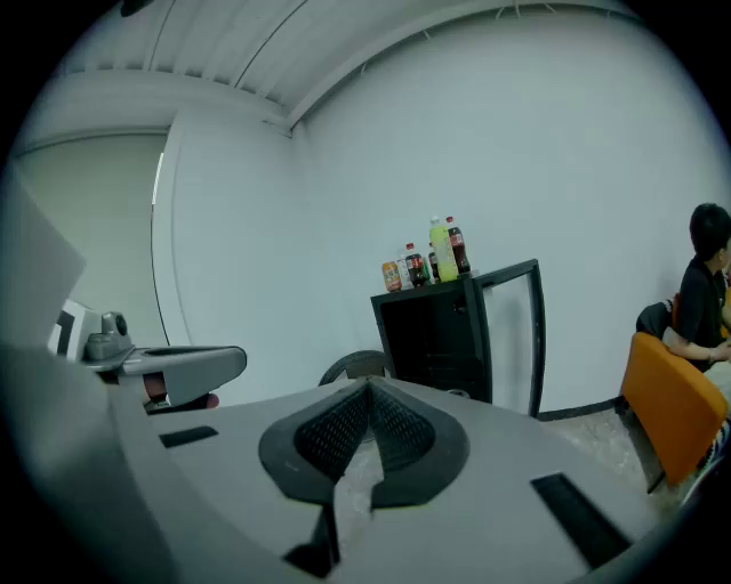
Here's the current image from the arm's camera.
The distance between the lens and the drinks seen at (442,252) is 53.8 cm.
The distance between the camera and the spot at (434,291) comes out to 52.7 cm.
The distance between the camera and the spot at (242,267) comes out to 91.0 cm.
